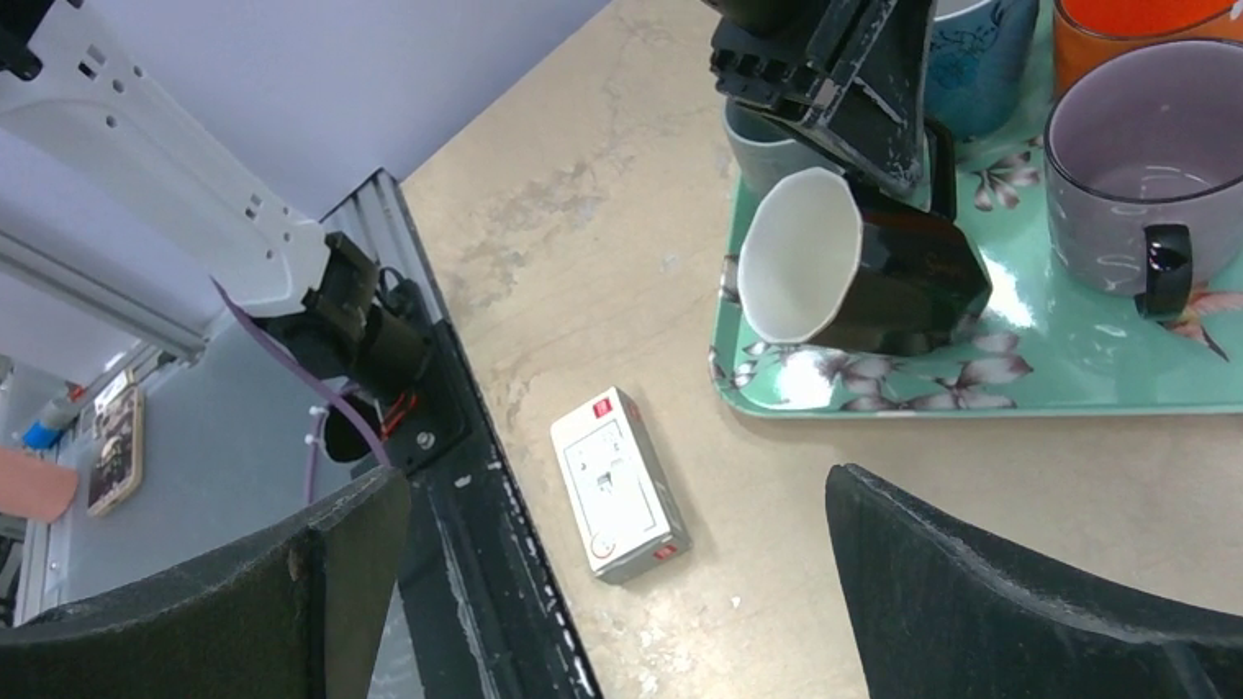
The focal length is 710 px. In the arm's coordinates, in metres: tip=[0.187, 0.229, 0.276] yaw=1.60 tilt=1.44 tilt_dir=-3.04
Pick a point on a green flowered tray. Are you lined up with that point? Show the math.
Green flowered tray: at (1066, 356)
Going straight down, the gripper lands at: (876, 668)
Error right in the picture ≈ 0.122 m
Error up in the picture ≈ 0.142 m
Picture right, in the arm's axes = (cos(yaw), sin(yaw)) = (cos(1.60), sin(1.60)) = (-0.029, 1.000)
Picture up, in the arm's axes = (-sin(yaw), cos(yaw)) = (-1.000, -0.029)
Move = error right * picture right + error up * picture up = 0.122 * (-0.029, 1.000) + 0.142 * (-1.000, -0.029) = (-0.146, 0.118) m
New position = tip + move = (0.187, 0.229) + (-0.146, 0.118) = (0.041, 0.347) m
Length of the move = sqrt((-0.146)^2 + 0.118^2) = 0.188 m
Lined up (within 0.02 m)? 0.188 >= 0.02, so no
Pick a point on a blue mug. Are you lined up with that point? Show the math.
Blue mug: at (970, 105)
Going straight down, the gripper lands at: (876, 668)
Error right in the picture ≈ 0.115 m
Error up in the picture ≈ 0.295 m
Picture right, in the arm's axes = (cos(yaw), sin(yaw)) = (cos(1.60), sin(1.60)) = (-0.029, 1.000)
Picture up, in the arm's axes = (-sin(yaw), cos(yaw)) = (-1.000, -0.029)
Move = error right * picture right + error up * picture up = 0.115 * (-0.029, 1.000) + 0.295 * (-1.000, -0.029) = (-0.298, 0.106) m
New position = tip + move = (0.187, 0.229) + (-0.298, 0.106) = (-0.111, 0.335) m
Length of the move = sqrt((-0.298)^2 + 0.106^2) = 0.316 m
Lined up (within 0.02 m)? 0.316 >= 0.02, so no
